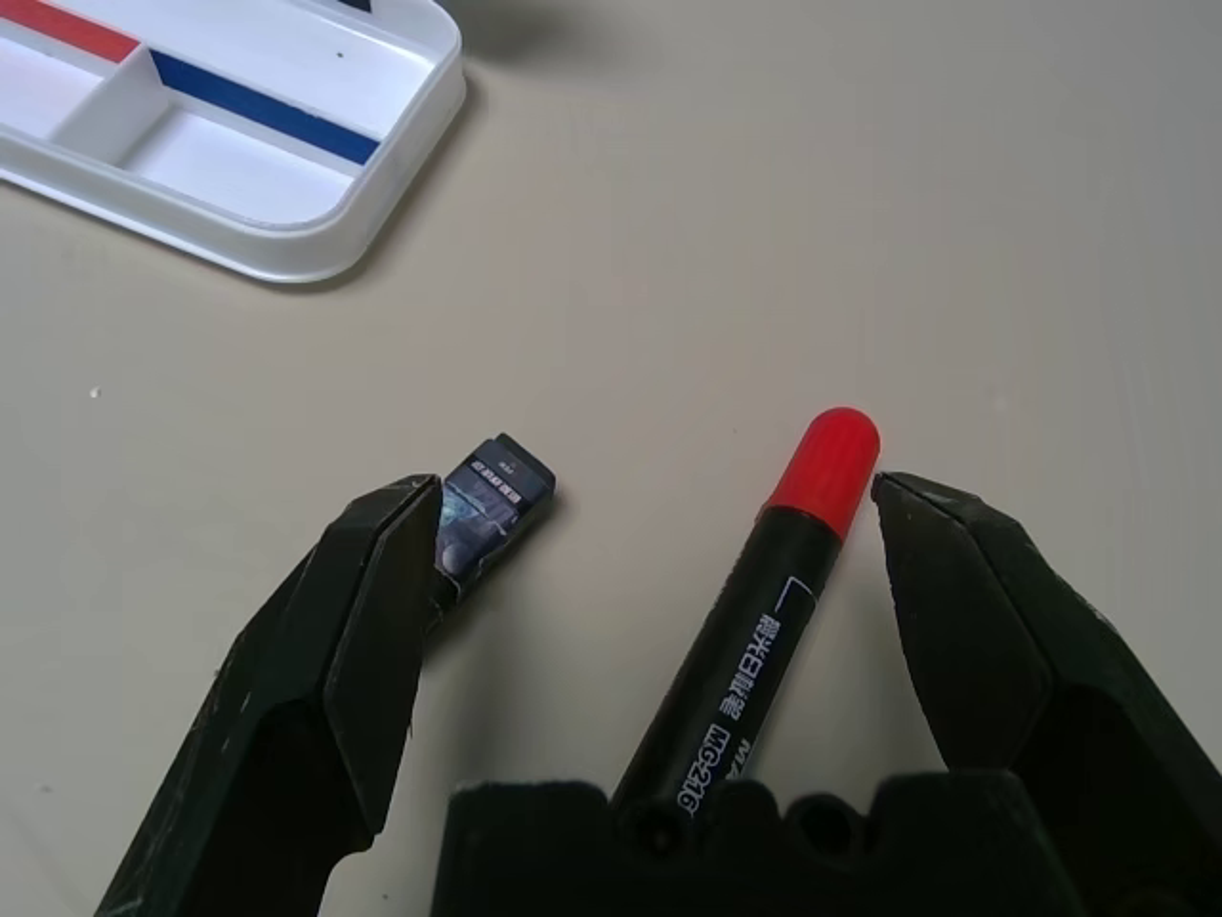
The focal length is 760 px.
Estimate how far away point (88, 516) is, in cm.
14.7
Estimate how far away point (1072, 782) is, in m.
0.077
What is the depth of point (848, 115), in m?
0.223
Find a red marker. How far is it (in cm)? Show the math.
Position in the image: (755, 614)
Opposite edges: (719, 598), (798, 639)
Apparent size = sqrt((798 - 719)^2 + (639 - 598)^2) = 89 px
Actual size ≈ 1.6 cm
Distance from the camera = focal length * actual size / apparent size = 760 * 1.6 / 89 = 13.7 cm
